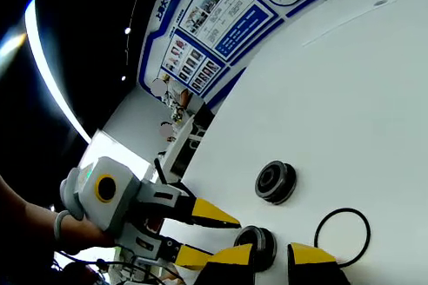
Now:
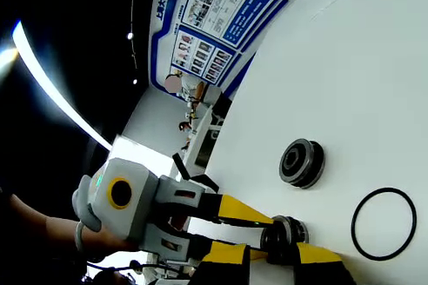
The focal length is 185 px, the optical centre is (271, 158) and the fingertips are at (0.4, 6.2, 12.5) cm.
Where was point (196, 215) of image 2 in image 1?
[171, 217]
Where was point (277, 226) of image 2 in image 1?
[250, 236]
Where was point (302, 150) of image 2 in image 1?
[277, 171]
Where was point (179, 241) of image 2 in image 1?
[152, 241]
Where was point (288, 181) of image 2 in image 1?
[262, 196]
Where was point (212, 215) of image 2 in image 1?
[187, 215]
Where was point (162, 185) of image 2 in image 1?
[143, 187]
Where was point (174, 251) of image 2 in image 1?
[146, 250]
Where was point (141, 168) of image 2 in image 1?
[126, 169]
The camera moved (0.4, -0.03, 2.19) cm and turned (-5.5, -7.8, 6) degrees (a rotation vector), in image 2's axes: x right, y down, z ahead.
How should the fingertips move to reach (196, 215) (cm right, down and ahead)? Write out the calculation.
Match in image 1: (171, 217)
Lens distortion: too large to triangulate
Estimated depth ≈ 15.8 cm
Right of the camera ≈ -7.1 cm
Down from the camera ≈ 5.4 cm
From the fingertips = (right, down, depth) − fingertips = (-7.1, 5.4, 15.8) − (0.4, 6.2, 12.5) = (-7.5, -0.8, 3.3) cm
If I closed now, would that point be between the fingertips? no
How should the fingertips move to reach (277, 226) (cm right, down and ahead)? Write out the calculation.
Match in image 1: (250, 236)
Lens distortion: too large to triangulate
Estimated depth ≈ 13.9 cm
Right of the camera ≈ 0.5 cm
Down from the camera ≈ 5.3 cm
From the fingertips = (right, down, depth) − fingertips = (0.5, 5.3, 13.9) − (0.4, 6.2, 12.5) = (0.1, -0.9, 1.4) cm
If I closed now, would that point be between the fingertips? maybe
